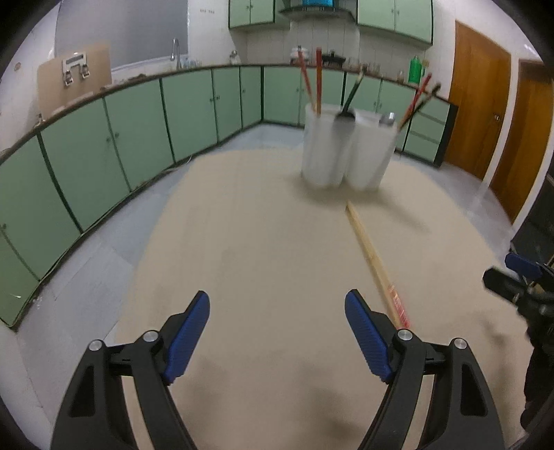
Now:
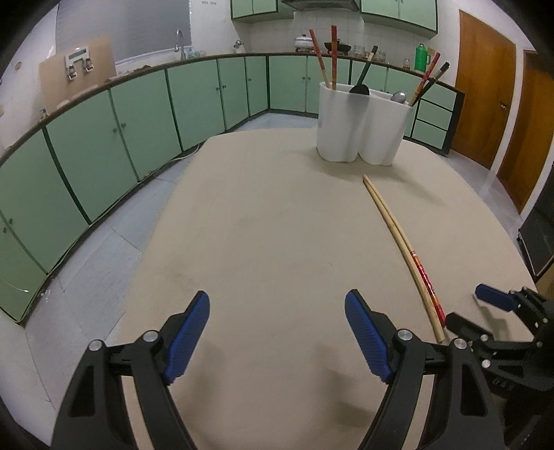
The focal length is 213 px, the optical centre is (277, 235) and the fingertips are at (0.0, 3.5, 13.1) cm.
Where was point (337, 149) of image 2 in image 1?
[322, 174]
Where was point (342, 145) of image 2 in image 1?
[327, 170]
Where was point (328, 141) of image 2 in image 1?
[313, 167]
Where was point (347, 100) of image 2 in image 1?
[332, 128]
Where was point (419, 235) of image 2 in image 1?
[400, 266]
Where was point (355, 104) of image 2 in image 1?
[341, 131]
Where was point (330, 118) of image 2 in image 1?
[315, 145]
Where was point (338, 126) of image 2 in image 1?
[323, 152]
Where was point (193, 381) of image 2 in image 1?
[188, 392]
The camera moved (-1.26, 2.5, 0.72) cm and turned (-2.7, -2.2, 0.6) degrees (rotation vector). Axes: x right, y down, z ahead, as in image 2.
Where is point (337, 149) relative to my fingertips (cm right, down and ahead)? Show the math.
Match in image 1: (322, 174)
Lens distortion: too large to triangulate
Estimated depth ≈ 30.4 cm
Right of the camera ≈ 9.4 cm
Down from the camera ≈ -13.3 cm
Offset = (right, down, depth) − fingertips = (9.4, -13.3, 30.4) − (0.0, 3.5, 13.1) = (9.4, -16.8, 17.3) cm
If I closed now, would that point be between the fingertips? no
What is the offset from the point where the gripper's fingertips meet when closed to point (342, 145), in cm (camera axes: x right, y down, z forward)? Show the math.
Match in image 1: (327, 170)
Lens distortion: too large to triangulate
Estimated depth ≈ 29.6 cm
Right of the camera ≈ 10.1 cm
Down from the camera ≈ -13.9 cm
Offset = (right, down, depth) − fingertips = (10.1, -13.9, 29.6) − (0.0, 3.5, 13.1) = (10.1, -17.4, 16.5) cm
If I closed now, would that point be between the fingertips? no
